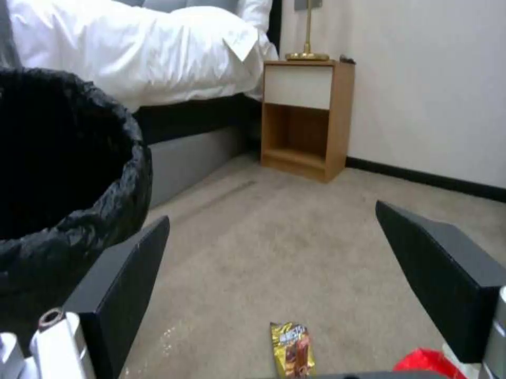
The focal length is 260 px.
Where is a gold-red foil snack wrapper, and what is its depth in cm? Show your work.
Position in the image: (292, 348)
Endpoints: (273, 352), (311, 346)
Size in the image = √((311 − 273)² + (352 − 346)²) = 38 px
Actual size ≈ 7.3 cm
Depth = focal length × actual size ÷ size in the image = 260 × 7.3 ÷ 38 = 49.9 cm
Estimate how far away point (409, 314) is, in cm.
59.7
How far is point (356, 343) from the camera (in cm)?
52.9
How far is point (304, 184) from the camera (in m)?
1.286
